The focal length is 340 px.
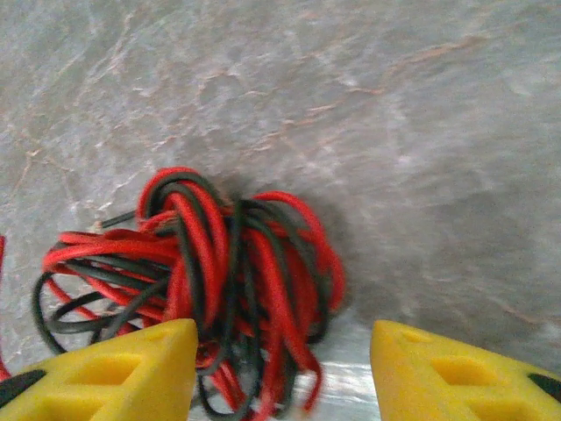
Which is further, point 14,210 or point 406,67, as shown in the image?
point 14,210

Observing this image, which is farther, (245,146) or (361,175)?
(245,146)

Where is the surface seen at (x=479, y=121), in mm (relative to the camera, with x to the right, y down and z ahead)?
(55, -24, 95)

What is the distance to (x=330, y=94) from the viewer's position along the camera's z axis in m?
0.116

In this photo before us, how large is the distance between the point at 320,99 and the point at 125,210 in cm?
10.8

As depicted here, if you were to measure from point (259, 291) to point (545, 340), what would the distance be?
0.263 feet

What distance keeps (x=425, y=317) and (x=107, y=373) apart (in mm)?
86

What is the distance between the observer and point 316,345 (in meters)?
0.119

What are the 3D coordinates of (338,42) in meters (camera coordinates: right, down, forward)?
(0.018, -0.055, 0.114)

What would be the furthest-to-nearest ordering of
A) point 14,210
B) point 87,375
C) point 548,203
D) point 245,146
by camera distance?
point 14,210, point 245,146, point 548,203, point 87,375

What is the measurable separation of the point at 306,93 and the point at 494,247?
3.01 inches

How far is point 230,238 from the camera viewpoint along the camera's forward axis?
0.353 ft

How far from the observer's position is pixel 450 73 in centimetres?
9.9

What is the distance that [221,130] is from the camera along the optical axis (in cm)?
13.7

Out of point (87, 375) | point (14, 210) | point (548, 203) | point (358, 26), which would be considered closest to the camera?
point (87, 375)

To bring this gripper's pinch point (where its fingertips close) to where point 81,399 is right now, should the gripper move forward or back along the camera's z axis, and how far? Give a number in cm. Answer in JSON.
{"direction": "back", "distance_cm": 3.5}

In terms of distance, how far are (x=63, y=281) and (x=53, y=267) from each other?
10.4cm

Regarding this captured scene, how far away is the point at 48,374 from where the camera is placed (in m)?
0.063

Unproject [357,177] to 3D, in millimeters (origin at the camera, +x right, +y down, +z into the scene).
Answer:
(24, -10, 112)

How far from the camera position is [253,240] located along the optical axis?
0.108 metres

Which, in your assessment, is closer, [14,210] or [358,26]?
[358,26]

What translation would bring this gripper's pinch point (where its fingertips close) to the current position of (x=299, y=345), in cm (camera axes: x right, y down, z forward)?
(0.4, 0.4, 0.5)

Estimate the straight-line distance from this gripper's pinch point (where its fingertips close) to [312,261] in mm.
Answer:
24

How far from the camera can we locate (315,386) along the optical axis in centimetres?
10.7

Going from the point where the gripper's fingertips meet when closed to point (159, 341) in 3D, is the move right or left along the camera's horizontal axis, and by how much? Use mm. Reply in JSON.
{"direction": "left", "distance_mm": 29}

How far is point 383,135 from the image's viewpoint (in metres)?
0.108
